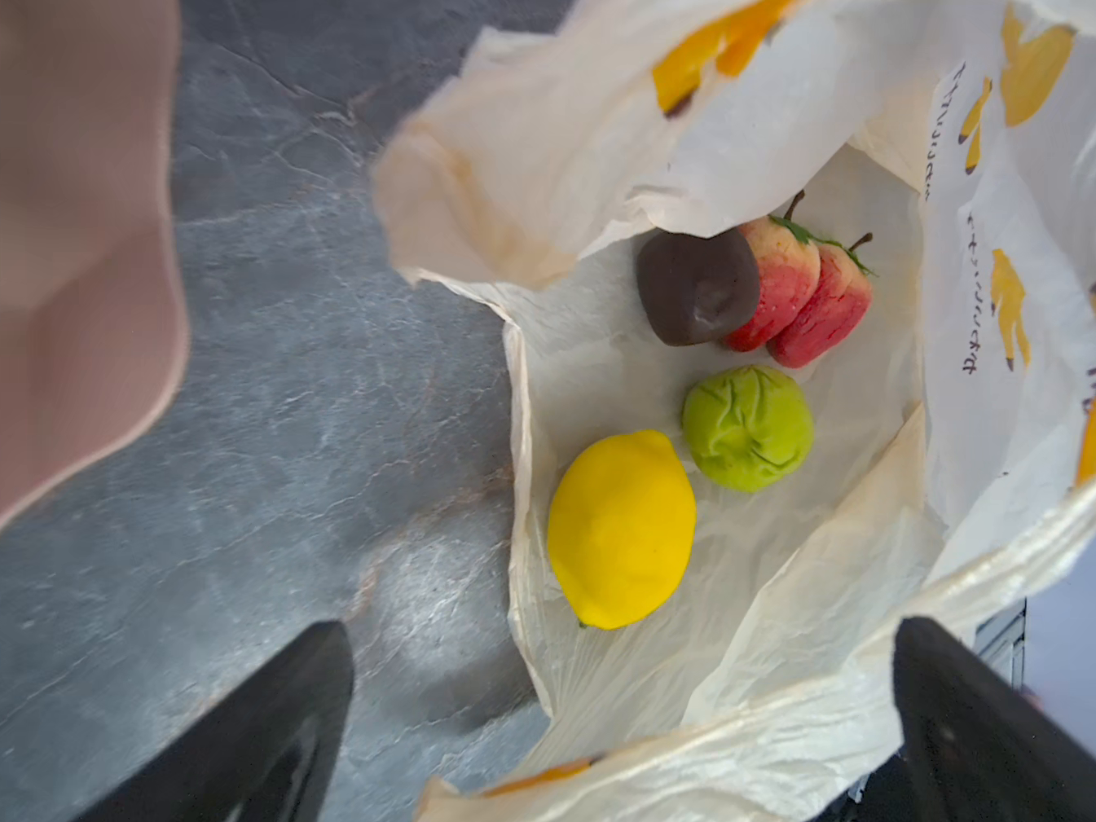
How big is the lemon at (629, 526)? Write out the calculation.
Physical span ≈ 7.1 cm
Edge pixels: (549, 555), (695, 503)
Apparent span = √((695 − 549)² + (555 − 503)²) = 155 px
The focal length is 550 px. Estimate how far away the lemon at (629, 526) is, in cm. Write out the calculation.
Distance from the camera = focal length × physical span / apparent span = 550 × 7.1 / 155 = 25.2 cm
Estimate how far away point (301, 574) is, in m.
0.223
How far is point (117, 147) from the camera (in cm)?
16.1
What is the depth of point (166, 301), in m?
0.156
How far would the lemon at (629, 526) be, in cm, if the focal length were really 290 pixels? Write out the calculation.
Distance from the camera = focal length × physical span / apparent span = 290 × 7.1 / 155 = 13.3 cm
